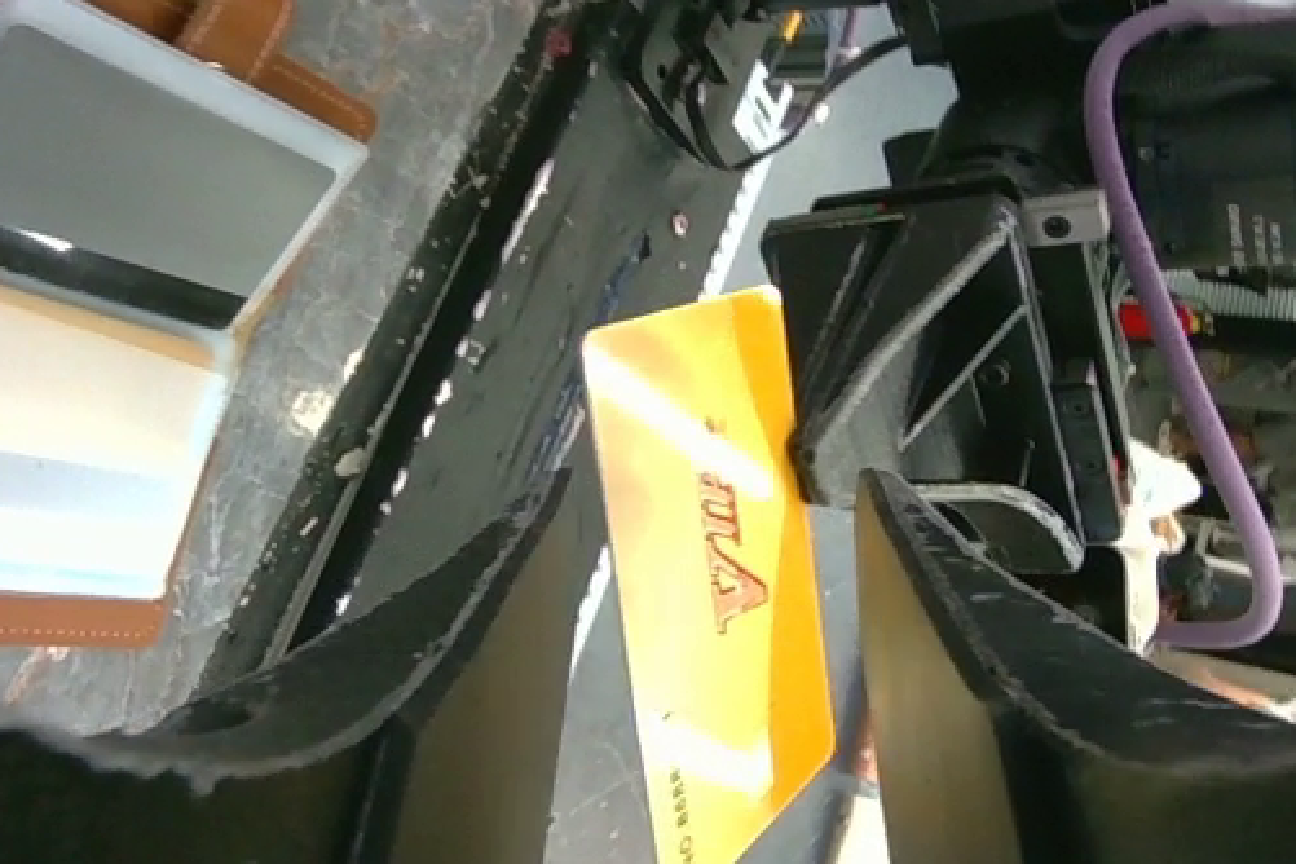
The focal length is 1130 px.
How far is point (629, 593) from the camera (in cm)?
15.2
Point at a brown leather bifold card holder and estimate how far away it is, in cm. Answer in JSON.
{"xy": [221, 14], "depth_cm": 25.2}
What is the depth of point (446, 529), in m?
0.385
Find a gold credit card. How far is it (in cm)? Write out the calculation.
Position in the image: (684, 368)
Opposite edges: (677, 309), (753, 839)
Size in pixels = √((753 − 677)² + (839 − 309)²) = 535 px
Actual size ≈ 8.3 cm
Distance = focal length × actual size / size in pixels = 1130 × 8.3 / 535 = 17.5 cm
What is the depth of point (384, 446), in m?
0.371
